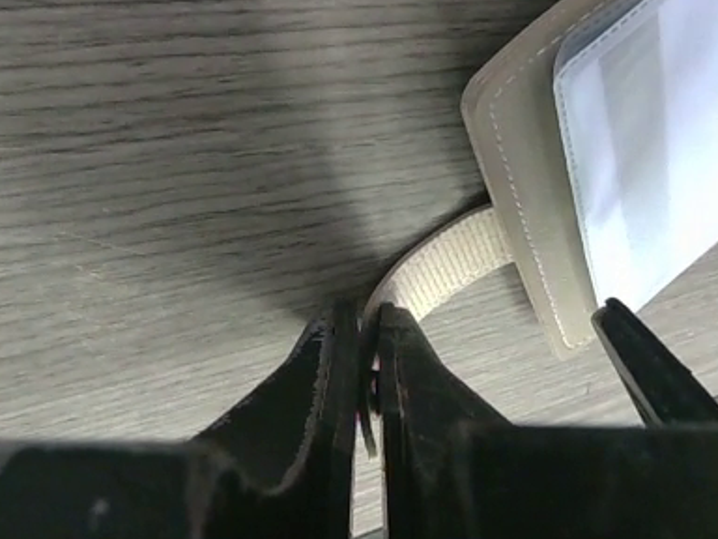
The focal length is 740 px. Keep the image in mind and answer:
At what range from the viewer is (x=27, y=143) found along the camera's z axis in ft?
0.320

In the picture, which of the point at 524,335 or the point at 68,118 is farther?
the point at 524,335

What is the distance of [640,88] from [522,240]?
3.7 centimetres

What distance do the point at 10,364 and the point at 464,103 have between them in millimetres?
86

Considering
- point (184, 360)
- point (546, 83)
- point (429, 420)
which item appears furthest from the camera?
point (184, 360)

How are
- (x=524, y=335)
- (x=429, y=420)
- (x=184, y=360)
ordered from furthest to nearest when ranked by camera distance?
1. (x=524, y=335)
2. (x=184, y=360)
3. (x=429, y=420)

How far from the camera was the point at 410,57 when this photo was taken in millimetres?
115

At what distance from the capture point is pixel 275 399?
0.312 feet

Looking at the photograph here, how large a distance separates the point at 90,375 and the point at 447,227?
7.2 centimetres

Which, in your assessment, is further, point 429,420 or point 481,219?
point 481,219

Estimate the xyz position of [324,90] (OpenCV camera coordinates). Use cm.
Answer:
(-0.5, -2.8, 11.2)

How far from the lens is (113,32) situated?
92mm

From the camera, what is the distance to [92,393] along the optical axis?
13.8 cm

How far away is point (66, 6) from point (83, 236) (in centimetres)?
3.7

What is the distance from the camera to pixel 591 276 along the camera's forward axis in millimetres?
158

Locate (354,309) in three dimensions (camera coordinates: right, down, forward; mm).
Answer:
(-1, 8, 144)

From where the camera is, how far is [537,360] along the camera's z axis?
210 millimetres

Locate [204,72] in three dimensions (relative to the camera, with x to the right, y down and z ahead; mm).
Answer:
(-21, -27, 101)

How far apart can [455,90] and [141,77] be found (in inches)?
2.08

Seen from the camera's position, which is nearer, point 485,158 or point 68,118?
point 68,118

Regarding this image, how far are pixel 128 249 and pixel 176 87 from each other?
0.030 metres

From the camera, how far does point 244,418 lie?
8.9cm

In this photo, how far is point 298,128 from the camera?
4.53 inches
